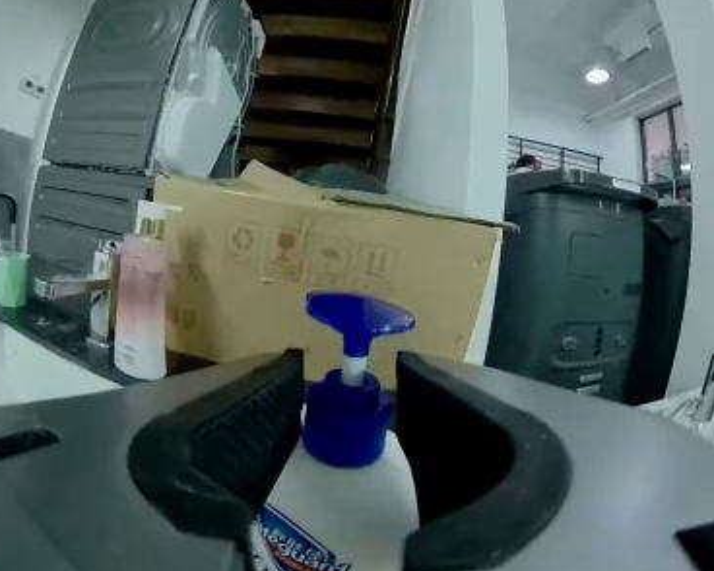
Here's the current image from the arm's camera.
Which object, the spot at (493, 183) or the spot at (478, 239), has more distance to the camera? The spot at (493, 183)
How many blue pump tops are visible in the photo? One
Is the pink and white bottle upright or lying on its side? Upright
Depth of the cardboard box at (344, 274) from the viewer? 0.392 m
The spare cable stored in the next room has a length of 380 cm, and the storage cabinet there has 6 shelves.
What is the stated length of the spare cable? The stated length of the spare cable is 380 cm.
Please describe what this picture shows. A gripper's two black fingers are positioned around a white bottle with a blue pump top, with a cardboard box, a pink and white pump bottle, a staircase and dark bins in the background.
